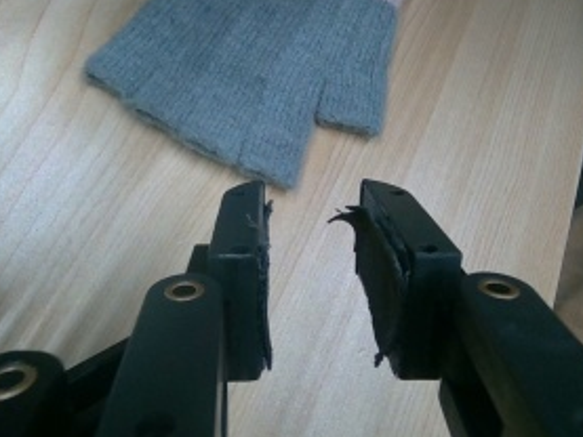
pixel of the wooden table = (487, 112)
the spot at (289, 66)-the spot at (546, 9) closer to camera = spot at (289, 66)
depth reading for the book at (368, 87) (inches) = not visible
